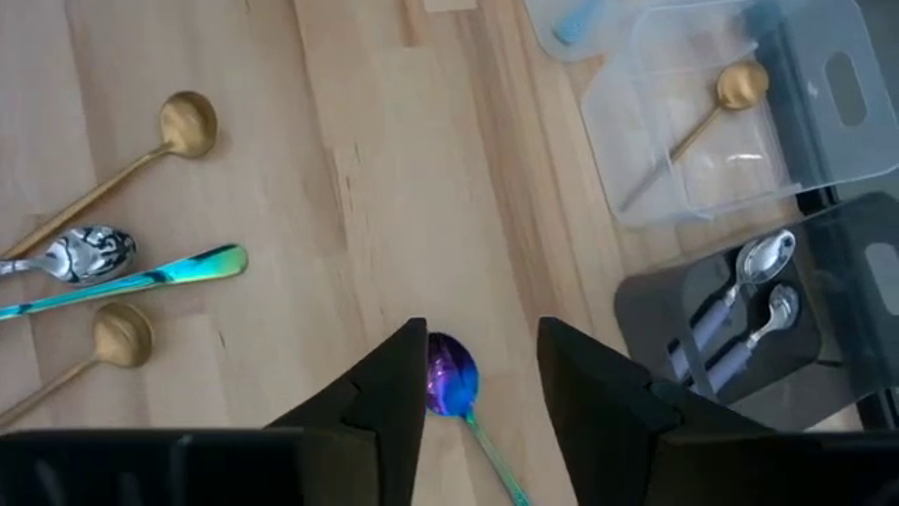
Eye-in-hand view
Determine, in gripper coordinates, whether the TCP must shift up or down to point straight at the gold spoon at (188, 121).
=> up
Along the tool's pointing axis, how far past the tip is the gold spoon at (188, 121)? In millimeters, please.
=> 193 mm
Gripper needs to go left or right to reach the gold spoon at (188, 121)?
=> left
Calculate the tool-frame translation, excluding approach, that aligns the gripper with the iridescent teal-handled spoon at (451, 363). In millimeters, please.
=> left by 8 mm, down by 104 mm
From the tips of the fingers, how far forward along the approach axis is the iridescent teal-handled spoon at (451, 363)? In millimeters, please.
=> 143 mm
